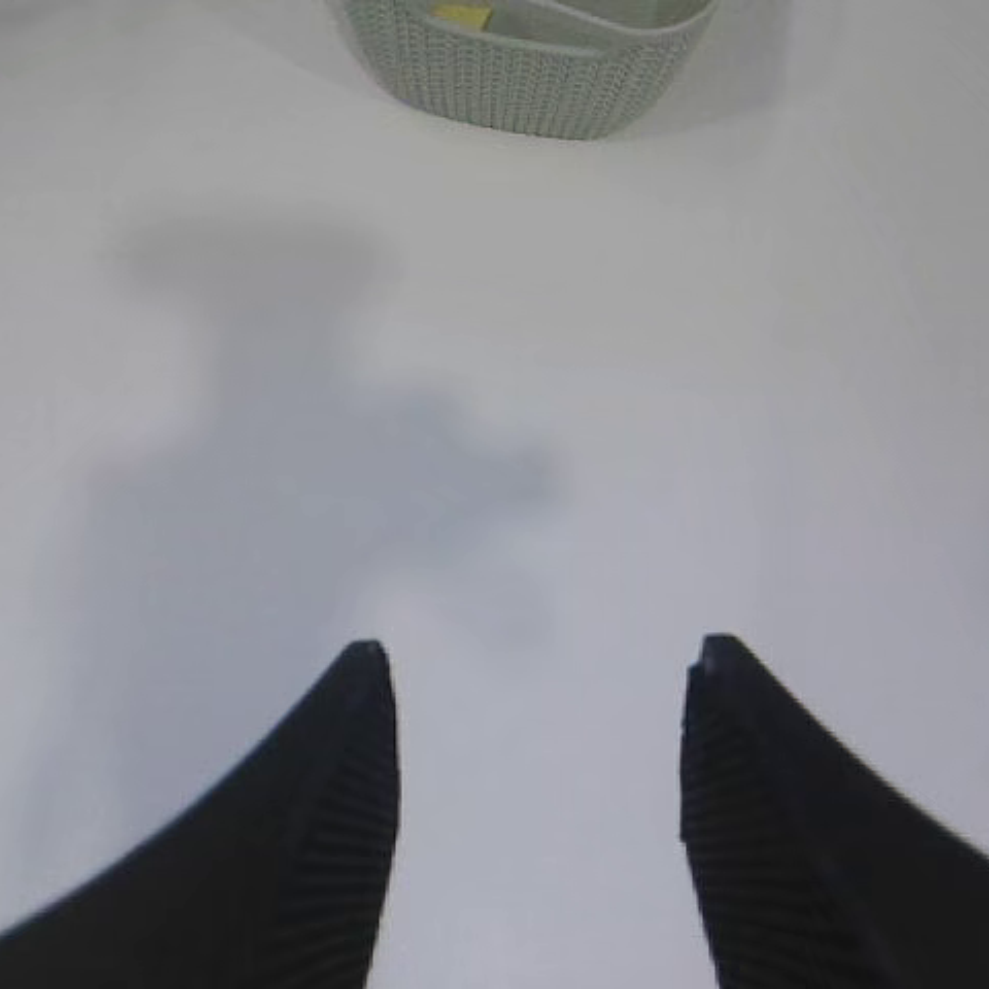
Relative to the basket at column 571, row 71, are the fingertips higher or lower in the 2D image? Lower
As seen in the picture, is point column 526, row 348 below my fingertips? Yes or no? No
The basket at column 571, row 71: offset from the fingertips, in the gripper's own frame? 0.8 inches right; 1.9 inches up; 12.1 inches forward
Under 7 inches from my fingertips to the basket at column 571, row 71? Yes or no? No
